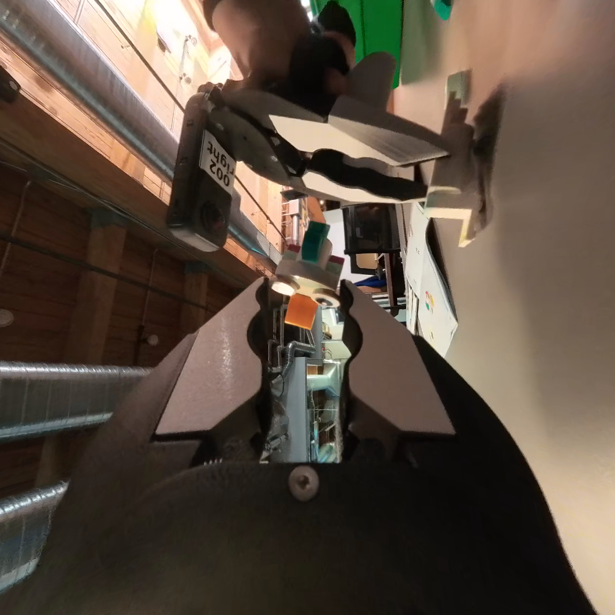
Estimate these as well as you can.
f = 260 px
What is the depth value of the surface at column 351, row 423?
7.7 centimetres
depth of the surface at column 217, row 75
465.9 centimetres
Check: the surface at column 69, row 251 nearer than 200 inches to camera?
Yes
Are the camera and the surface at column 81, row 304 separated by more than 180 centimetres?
Yes
